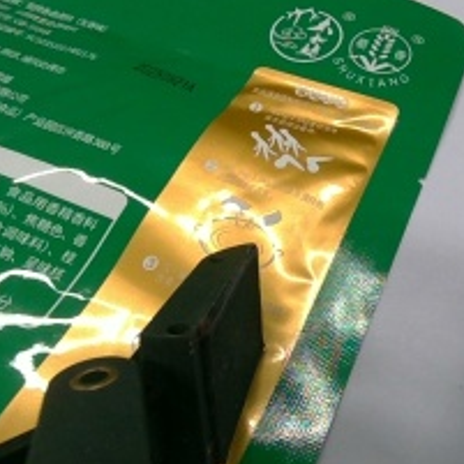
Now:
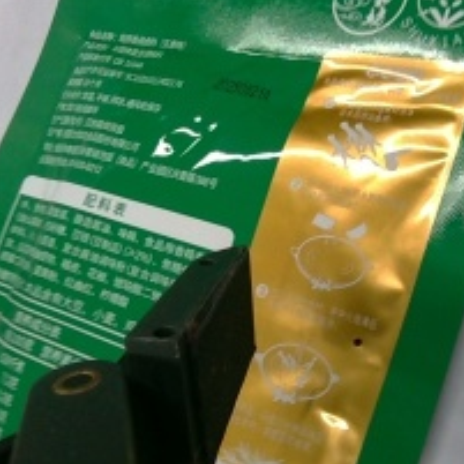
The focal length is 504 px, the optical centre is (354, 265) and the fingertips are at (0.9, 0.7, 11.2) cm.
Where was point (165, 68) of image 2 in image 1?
[77, 40]
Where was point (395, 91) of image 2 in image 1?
[322, 111]
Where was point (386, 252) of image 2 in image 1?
[300, 242]
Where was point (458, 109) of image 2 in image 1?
[378, 136]
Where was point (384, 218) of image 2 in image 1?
[301, 211]
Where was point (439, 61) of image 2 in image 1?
[365, 96]
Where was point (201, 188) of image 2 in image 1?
[99, 150]
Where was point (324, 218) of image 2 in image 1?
[238, 200]
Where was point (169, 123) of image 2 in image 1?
[72, 86]
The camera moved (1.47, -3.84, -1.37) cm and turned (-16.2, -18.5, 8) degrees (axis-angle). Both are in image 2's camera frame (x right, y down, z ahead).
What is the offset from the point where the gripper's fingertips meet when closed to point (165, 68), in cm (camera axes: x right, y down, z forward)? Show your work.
Same point in image 1: (77, 40)
Lens distortion: small
With the camera's turn undone = (77, 40) rotated by (16.2, 18.5, -8) degrees = (198, -80)
Disparity in y = -80 - 68 = -148 px
Pixels from centre = -80 - 265 = -345 px
Depth = (focal length × move down - pixels from centre × move ahead) / disparity = (504 × (-3.84) - (-345) × (-1.37)) / (-148) = (-1935.36 - 472.65) / (-148) = -2408.01 / (-148) = 16.3 cm
Right of the camera = (x - centre x) × depth / focal length = (165 - 354) × 16.3 / 504 = -6.1 cm
Down from the camera = (y - centre y) × depth / focal length = (68 - 265) × 16.3 / 504 = -6.4 cm
From the fingertips = (right, down, depth) - fingertips = (-6.1, -6.4, 16.3) - (0.9, 0.7, 11.2) = (-7.0, -7.1, 5.1) cm
Is that point where the fingertips would close? no
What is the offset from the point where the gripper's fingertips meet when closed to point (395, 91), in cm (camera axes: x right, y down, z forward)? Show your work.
Same point in image 1: (322, 111)
Lens distortion: small
With the camera's turn undone = (322, 111) rotated by (16.2, 18.5, -8) degrees = (459, -78)
Disparity in y = -78 - 91 = -169 px
Pixels from centre = -78 - 265 = -343 px
Depth = (focal length × move down - pixels from centre × move ahead) / disparity = (504 × (-3.84) - (-343) × (-1.37)) / (-169) = (-1935.36 - 469.91) / (-169) = -2405.27 / (-169) = 14.2 cm
Right of the camera = (x - centre x) × depth / focal length = (395 - 354) × 14.2 / 504 = 1.2 cm
Down from the camera = (y - centre y) × depth / focal length = (91 - 265) × 14.2 / 504 = -4.9 cm
From the fingertips = (right, down, depth) - fingertips = (1.2, -4.9, 14.2) - (0.9, 0.7, 11.2) = (0.3, -5.6, 3.0) cm
Is that point where the fingertips would close? no
